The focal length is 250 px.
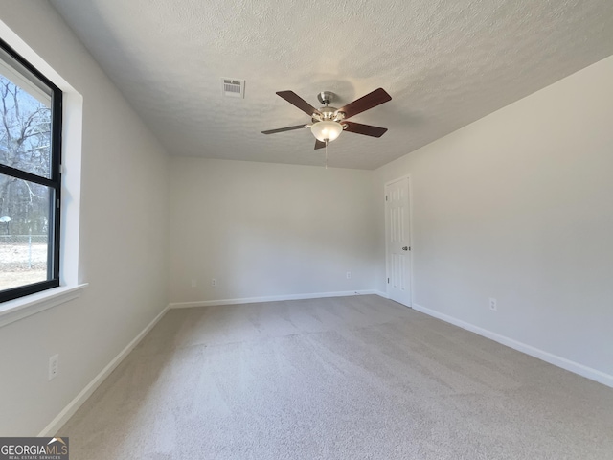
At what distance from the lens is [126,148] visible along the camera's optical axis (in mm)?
2369

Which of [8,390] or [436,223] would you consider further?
[436,223]

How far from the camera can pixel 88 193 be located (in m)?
1.74

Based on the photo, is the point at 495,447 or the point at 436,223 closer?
the point at 495,447

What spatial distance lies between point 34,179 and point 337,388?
90.6 inches

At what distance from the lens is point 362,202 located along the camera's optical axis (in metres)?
4.76

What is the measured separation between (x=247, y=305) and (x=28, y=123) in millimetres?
3234

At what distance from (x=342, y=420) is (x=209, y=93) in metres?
2.70

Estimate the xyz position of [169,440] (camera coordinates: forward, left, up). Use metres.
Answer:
(1.36, 0.75, -1.15)

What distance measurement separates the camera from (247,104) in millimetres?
2404

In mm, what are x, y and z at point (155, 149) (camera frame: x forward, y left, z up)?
(3213, 1949, 1046)

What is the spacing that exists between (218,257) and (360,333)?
2.50m

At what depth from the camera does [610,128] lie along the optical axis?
72.5 inches

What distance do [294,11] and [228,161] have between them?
116 inches

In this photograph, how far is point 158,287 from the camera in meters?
3.36

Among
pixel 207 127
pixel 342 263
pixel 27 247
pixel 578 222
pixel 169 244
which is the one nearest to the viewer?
pixel 27 247

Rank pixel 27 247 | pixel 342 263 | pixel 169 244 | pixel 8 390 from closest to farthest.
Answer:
pixel 8 390
pixel 27 247
pixel 169 244
pixel 342 263

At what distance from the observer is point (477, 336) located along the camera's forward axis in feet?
8.93

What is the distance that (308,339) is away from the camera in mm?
2676

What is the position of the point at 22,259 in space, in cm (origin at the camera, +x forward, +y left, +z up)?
(132, 151, -16)

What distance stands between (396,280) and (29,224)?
427cm

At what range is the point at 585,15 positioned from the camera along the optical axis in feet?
4.84

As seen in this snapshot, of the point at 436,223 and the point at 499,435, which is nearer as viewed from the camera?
the point at 499,435
